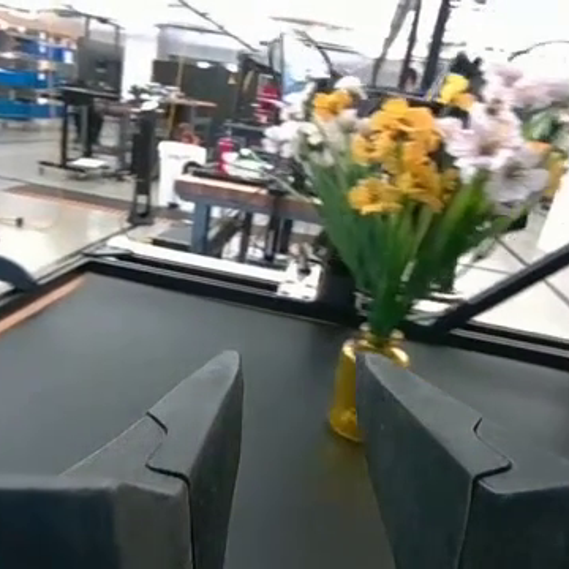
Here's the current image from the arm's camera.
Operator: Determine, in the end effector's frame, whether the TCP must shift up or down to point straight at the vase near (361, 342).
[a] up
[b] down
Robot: b
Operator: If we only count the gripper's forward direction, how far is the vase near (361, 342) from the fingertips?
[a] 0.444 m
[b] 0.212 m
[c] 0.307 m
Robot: c
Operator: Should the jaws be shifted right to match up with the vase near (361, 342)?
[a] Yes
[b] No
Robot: a
